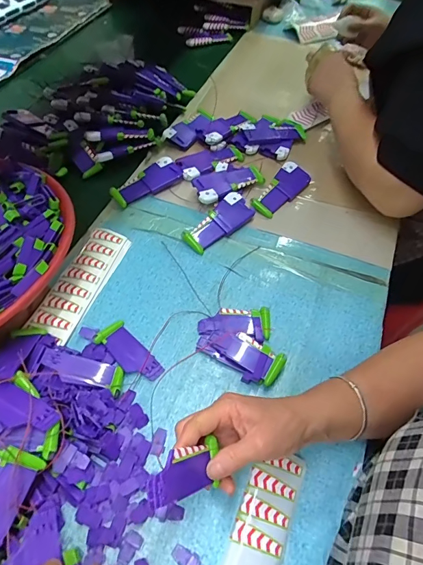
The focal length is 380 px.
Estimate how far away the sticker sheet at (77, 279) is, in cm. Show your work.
Edge pixels: (115, 232), (47, 332)
Actual size ≈ 16.3 cm
Size in the image = √((115 - 47)² + (332 - 232)²) = 121 px
Depth = focal length × actual size / size in the image = 380 × 16.3 / 121 = 51.2 cm
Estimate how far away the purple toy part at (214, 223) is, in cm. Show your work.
Edge pixels: (192, 249), (245, 201)
Actual size ≈ 10.8 cm
Size in the image = √((245 - 192)² + (249 - 201)²) = 72 px
Depth = focal length × actual size / size in the image = 380 × 10.8 / 72 = 57.0 cm
